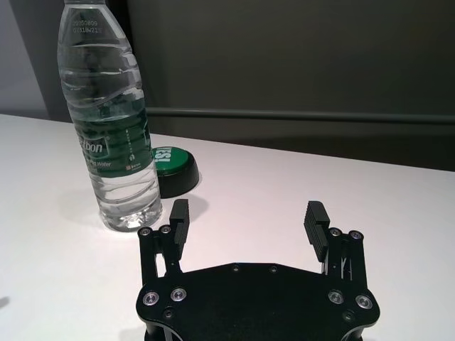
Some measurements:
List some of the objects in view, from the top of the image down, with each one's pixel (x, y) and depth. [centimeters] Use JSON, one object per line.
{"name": "clear plastic water bottle", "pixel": [101, 80], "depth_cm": 20.6}
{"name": "green push button", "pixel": [168, 160], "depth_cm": 33.6}

